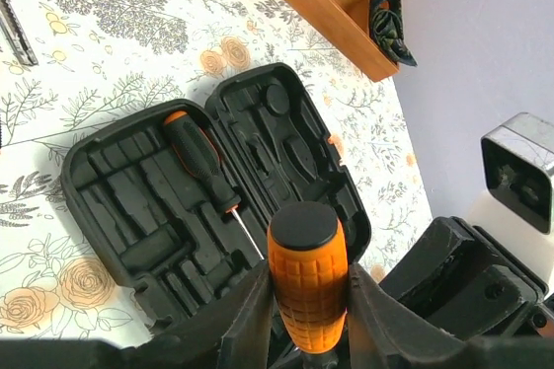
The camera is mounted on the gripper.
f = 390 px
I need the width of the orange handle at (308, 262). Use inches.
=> about 1.0 in
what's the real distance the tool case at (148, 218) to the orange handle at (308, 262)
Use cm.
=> about 22.1 cm
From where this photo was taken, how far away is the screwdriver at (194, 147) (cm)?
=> about 33.0 cm
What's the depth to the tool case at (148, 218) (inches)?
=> about 11.7 in
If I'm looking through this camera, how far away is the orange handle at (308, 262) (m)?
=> about 0.118 m
